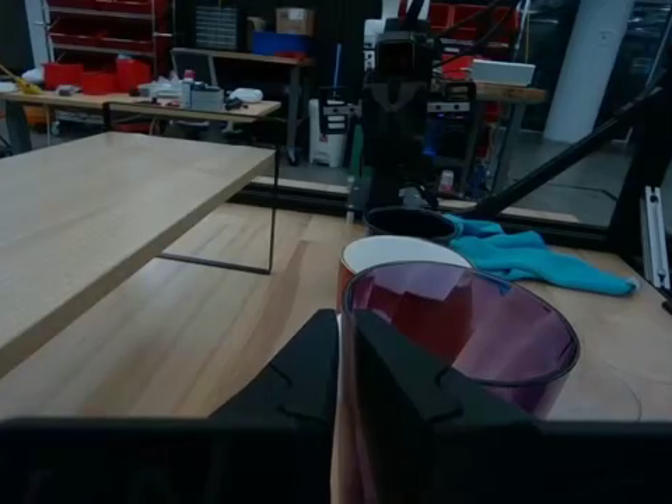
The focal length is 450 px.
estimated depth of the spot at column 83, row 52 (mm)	4474
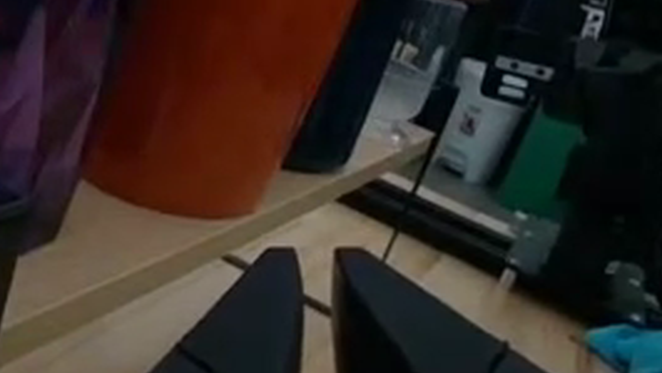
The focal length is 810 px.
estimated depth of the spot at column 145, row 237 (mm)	236
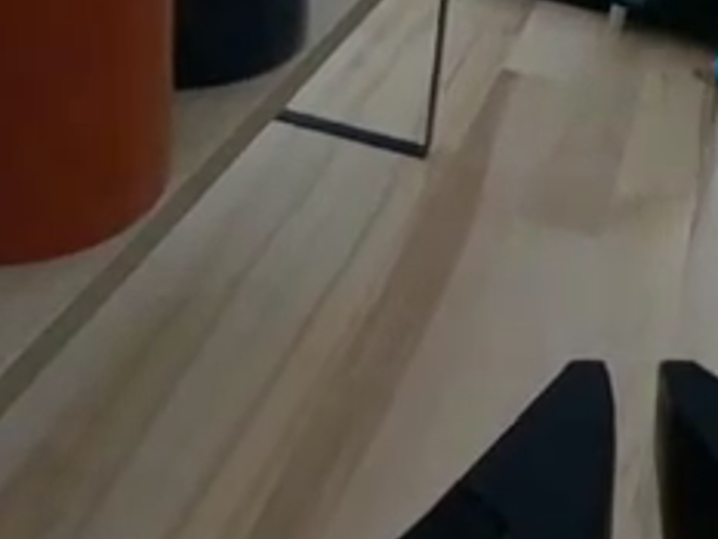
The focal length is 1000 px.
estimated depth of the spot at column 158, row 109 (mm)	275
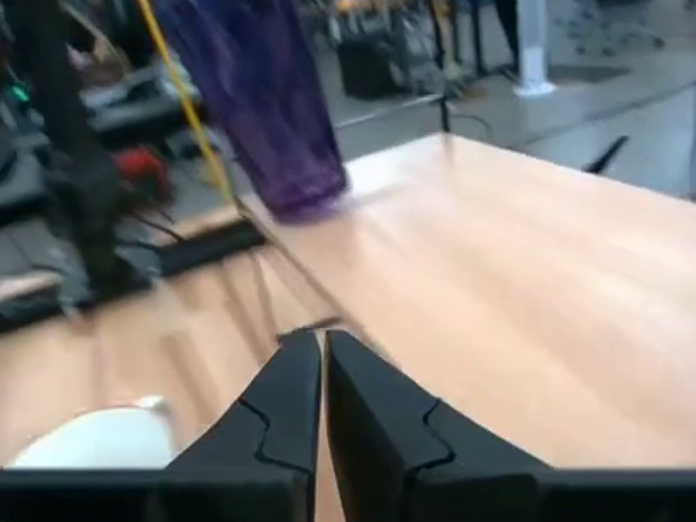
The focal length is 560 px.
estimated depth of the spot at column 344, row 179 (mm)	404
